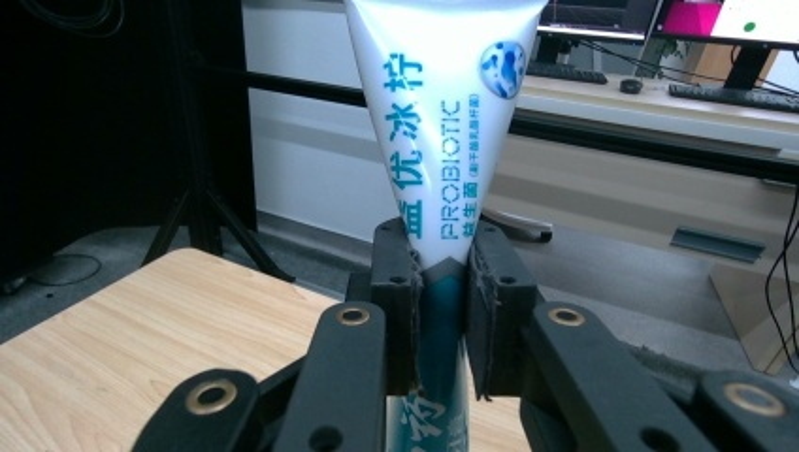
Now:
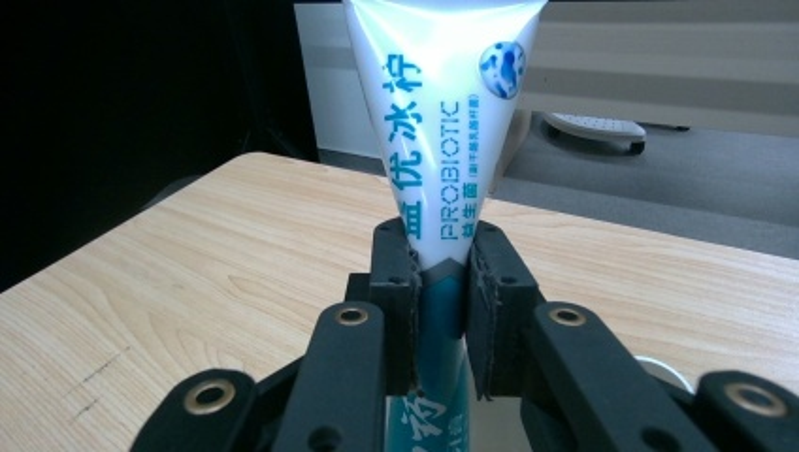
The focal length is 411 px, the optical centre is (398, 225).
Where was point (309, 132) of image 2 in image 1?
[249, 195]
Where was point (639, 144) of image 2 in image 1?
[548, 233]
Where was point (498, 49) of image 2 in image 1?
moved
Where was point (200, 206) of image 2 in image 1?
[131, 303]
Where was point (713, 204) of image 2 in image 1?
[603, 294]
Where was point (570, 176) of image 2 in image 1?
hidden
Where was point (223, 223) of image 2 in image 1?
[151, 323]
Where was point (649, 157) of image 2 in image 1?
[555, 246]
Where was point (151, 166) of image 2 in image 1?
[76, 217]
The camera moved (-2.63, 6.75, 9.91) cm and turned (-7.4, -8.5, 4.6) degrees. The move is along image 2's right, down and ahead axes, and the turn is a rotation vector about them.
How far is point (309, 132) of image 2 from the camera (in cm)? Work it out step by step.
Same point in image 1: (249, 195)
Lens distortion: small
Without the rotation = (249, 195) rotated by (7.4, 8.5, -4.6) degrees = (309, 153)
Parallax in y = 153 - 132 = 21 px
Pixels from centre = 153 - 225 = -72 px
Depth = (focal length * move down - pixels from centre * move ahead) / parallax = (411 * 6.75 - (-72) * 9.91) / 21 = (2774.25 - (-713.52)) / 21 = 3487.77 / 21 = 166.1 cm
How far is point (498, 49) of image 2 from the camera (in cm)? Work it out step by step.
Same point in image 1: it moved, so can't triangulate
Estimated depth ≈ 7.7 cm
